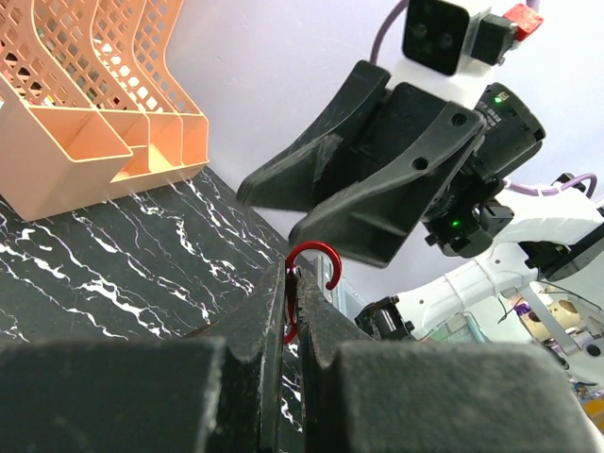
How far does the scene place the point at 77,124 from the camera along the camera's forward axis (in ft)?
1.26

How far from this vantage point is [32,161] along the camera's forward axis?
0.33m

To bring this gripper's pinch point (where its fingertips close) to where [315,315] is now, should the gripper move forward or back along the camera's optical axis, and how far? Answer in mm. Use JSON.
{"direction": "back", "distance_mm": 57}

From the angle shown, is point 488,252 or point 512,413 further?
point 488,252

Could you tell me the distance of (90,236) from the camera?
15.53 inches

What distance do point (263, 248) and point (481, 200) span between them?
1.424ft

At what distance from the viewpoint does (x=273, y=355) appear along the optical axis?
68mm

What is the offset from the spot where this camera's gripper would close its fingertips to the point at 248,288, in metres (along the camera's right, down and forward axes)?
(-0.070, 0.072, 0.418)

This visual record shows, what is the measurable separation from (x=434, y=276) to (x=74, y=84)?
791 millimetres

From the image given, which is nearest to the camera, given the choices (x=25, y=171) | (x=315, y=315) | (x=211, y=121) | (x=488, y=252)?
(x=315, y=315)

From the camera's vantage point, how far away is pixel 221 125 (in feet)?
2.37

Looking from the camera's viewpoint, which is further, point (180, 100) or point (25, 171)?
point (180, 100)

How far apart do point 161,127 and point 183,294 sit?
0.798ft

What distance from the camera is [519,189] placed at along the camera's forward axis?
0.39 m

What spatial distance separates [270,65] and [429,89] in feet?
1.66

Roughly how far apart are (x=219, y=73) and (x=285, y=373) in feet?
1.74

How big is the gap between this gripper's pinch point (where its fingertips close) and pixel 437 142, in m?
0.11

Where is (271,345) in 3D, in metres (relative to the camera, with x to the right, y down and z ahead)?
(-0.005, 0.023, 0.073)

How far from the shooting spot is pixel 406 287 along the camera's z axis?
896 millimetres

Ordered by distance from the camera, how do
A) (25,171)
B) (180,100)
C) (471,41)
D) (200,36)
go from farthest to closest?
1. (200,36)
2. (180,100)
3. (25,171)
4. (471,41)

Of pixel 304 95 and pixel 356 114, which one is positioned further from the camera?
pixel 304 95

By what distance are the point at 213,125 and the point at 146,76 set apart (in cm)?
20.0

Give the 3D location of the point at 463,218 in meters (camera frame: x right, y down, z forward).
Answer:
(0.146, -0.009, 0.319)

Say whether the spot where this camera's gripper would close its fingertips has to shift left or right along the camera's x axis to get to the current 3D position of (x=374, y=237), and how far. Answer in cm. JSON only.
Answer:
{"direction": "right", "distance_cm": 4.9}

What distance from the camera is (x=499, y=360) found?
33 millimetres

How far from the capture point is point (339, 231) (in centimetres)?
19.5

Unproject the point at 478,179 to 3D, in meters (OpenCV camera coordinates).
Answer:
(0.148, -0.040, 0.299)
